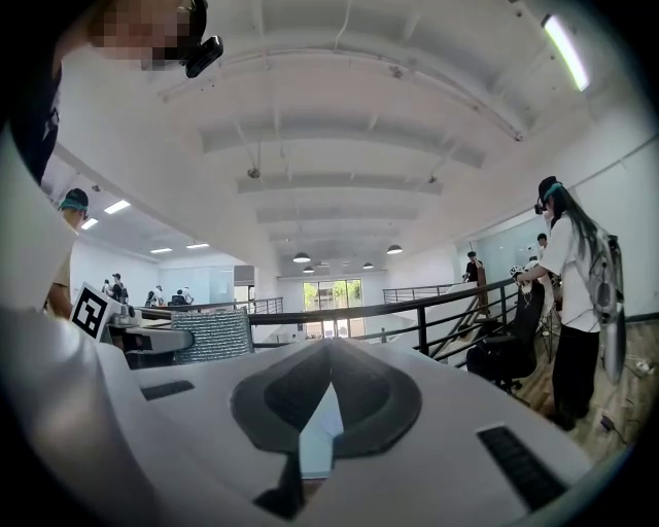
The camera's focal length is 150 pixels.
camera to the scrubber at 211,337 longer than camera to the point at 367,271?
No
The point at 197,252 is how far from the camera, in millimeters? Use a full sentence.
The range from the camera to the point at 197,252 is 5109 mm.
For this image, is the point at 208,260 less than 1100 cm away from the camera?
Yes
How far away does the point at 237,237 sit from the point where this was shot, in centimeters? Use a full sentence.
From the viewpoint of this photo, the point at 237,237 is 376.2 cm away.
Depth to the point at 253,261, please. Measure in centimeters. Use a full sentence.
The distance between the lens and the point at 253,261 is 476.4 cm.
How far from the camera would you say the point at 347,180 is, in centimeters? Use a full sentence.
The camera is separated from the point at 347,180 by 343.7 cm.
